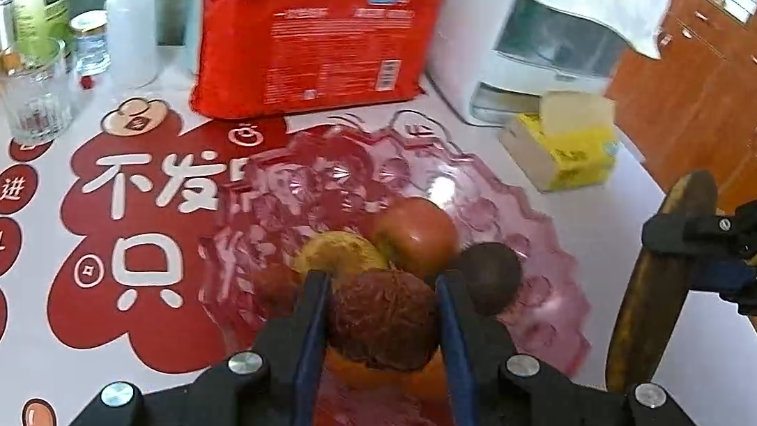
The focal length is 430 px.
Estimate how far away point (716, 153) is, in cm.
142.3
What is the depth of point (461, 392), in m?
0.078
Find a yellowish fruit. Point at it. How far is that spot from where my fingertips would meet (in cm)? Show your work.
Where the fingertips would meet: at (375, 288), depth ≈ 13.1 cm
Yellowish fruit: at (337, 250), depth ≈ 27.6 cm
Forward = object depth - fingertip depth = 27.6 - 13.1 = 14.5 cm
Right of the fingertips ≈ -2.5 cm
Down from the fingertips ≈ 1.4 cm
Distance = sqrt(forward^2 + right^2 + down^2) = sqrt(14.5^2 + (-2.5)^2 + 1.4^2) = 14.8 cm
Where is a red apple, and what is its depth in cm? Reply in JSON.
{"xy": [417, 236], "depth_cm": 31.4}
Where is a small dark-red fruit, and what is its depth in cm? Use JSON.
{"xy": [276, 282], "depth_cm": 25.0}
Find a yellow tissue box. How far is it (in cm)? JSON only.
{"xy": [564, 150], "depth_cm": 47.9}
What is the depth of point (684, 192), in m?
0.166
